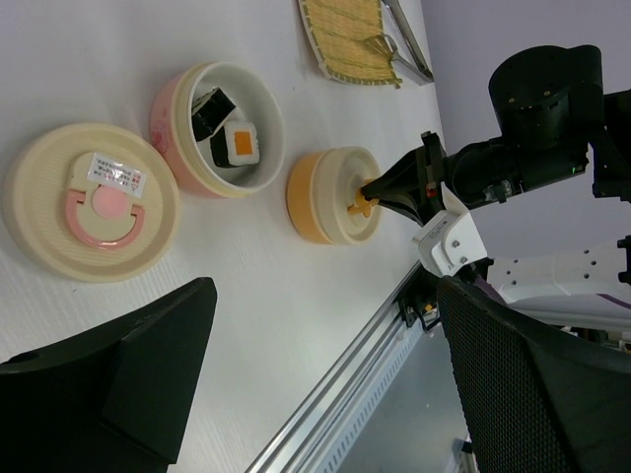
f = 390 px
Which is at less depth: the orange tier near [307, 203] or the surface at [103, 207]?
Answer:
The surface at [103, 207]
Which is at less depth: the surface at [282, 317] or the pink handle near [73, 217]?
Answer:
The pink handle near [73, 217]
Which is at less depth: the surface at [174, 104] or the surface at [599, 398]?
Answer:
The surface at [599, 398]
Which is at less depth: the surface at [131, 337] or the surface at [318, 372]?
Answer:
The surface at [131, 337]
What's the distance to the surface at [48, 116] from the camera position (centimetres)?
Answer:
Around 26.2 centimeters
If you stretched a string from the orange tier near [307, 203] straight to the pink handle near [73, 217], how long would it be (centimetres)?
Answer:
Around 23.0 centimeters
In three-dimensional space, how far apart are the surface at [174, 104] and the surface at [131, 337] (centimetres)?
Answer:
Around 24.8 centimeters
